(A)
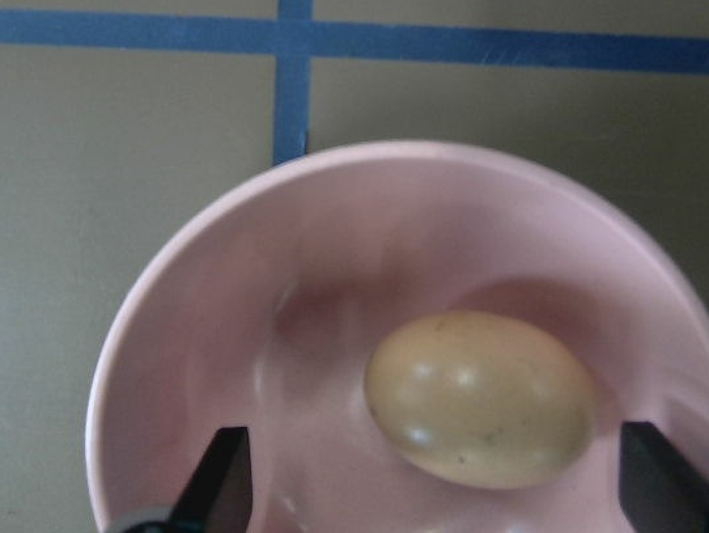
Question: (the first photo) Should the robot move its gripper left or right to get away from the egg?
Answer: Left.

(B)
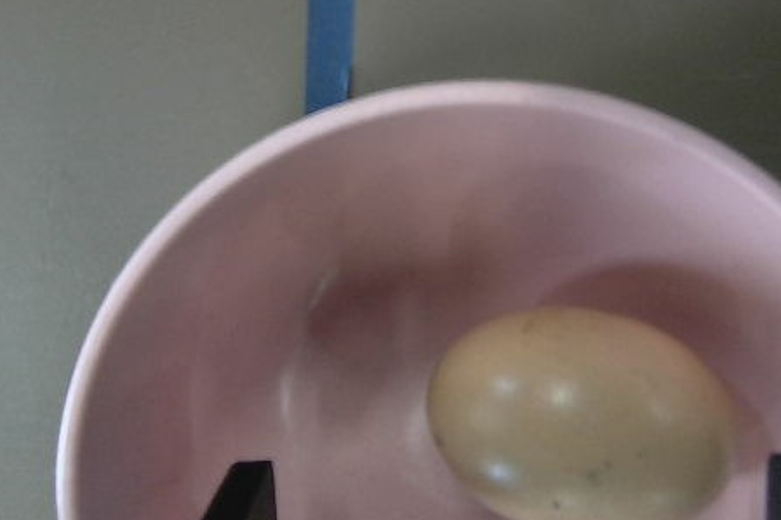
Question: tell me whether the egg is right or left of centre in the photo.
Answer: Right.

